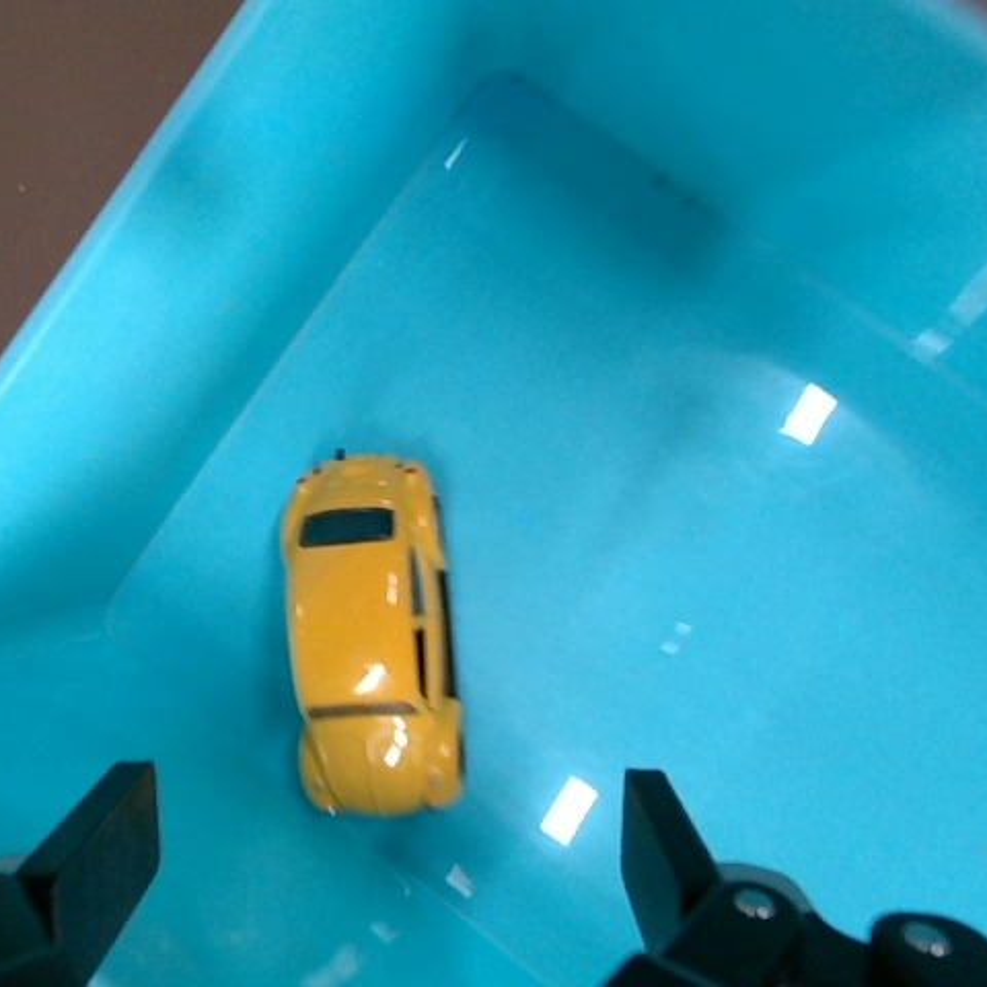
Figure out the length of the car. [centimeters] Digits only. Answer: 10.1
How far is the car from me, looking through this camera (centimeters)? Digits only. Answer: 21.0
